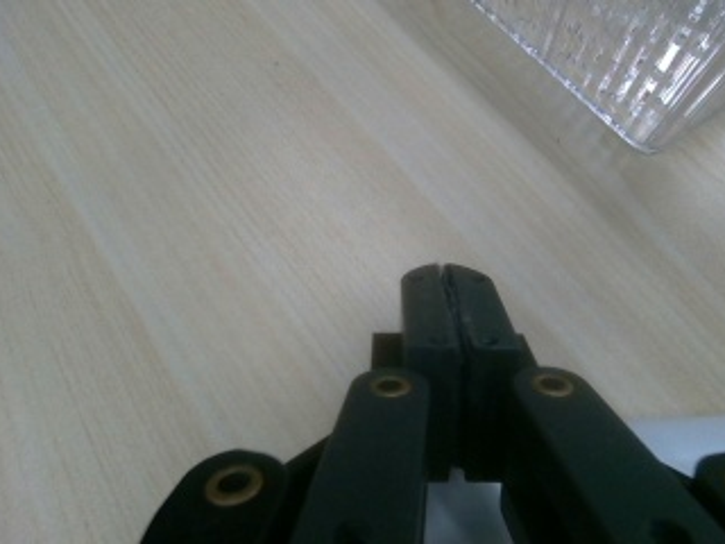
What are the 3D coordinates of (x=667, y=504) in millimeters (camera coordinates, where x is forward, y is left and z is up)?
(49, -32, -24)

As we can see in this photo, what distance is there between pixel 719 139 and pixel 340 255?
0.12 meters

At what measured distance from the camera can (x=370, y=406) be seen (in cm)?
6.7

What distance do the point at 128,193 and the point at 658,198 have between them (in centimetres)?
15.2

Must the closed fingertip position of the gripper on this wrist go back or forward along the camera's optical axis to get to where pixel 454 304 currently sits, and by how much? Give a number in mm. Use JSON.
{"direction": "back", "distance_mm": 21}

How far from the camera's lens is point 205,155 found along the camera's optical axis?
146mm

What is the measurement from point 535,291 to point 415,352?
63 millimetres

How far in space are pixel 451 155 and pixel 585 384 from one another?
0.299ft

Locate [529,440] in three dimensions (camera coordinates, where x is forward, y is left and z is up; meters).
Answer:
(0.064, -0.022, -0.023)

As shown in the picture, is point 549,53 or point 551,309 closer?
point 551,309

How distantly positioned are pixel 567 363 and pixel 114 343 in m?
0.11

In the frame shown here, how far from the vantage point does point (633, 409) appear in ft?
0.38

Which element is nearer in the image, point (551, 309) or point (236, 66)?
point (551, 309)

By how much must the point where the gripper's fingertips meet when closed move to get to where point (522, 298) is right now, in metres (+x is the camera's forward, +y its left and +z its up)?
(0.015, -0.026, 0.002)

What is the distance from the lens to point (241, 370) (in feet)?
0.40

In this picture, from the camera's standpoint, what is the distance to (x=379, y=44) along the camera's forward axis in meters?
0.16

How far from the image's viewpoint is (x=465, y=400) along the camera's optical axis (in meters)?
0.08

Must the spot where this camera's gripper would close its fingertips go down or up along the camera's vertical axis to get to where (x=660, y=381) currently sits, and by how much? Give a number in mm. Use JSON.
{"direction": "down", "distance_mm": 19}

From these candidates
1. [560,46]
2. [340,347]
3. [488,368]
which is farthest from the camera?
[560,46]

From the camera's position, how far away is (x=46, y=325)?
0.13m

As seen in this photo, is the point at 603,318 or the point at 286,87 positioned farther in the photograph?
the point at 286,87

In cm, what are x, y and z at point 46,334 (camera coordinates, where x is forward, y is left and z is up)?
(12.5, 7.8, -1.5)

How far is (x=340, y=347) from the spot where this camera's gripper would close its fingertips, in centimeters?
2.6

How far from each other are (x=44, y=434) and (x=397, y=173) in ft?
0.36

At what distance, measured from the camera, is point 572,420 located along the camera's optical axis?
0.204ft

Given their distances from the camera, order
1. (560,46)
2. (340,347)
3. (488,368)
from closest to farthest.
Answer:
(488,368) → (340,347) → (560,46)

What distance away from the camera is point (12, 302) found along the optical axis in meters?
0.13
